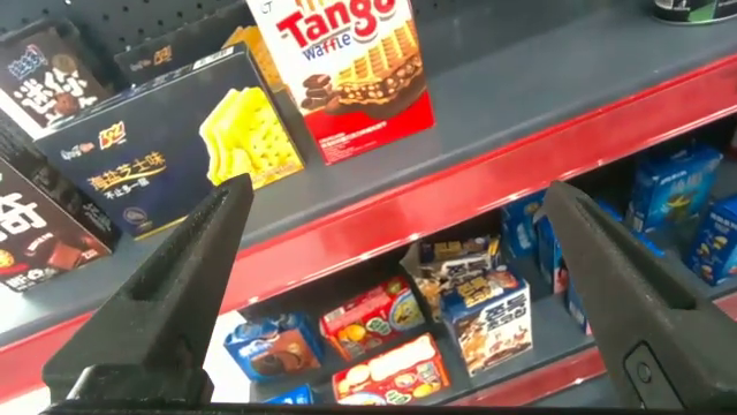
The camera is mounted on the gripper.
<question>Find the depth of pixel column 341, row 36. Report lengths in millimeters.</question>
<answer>Depth: 254 millimeters.</answer>
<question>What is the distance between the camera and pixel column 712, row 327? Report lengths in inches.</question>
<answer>I'd estimate 2.7 inches.</answer>
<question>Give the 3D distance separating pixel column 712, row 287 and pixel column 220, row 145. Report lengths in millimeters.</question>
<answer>Roughly 695 millimeters in a straight line.</answer>
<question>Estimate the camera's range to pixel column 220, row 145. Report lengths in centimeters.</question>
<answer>About 29.1 centimeters.</answer>
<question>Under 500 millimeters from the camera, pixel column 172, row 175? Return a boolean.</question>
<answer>true</answer>
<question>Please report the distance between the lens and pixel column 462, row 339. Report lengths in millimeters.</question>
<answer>About 501 millimeters from the camera.</answer>
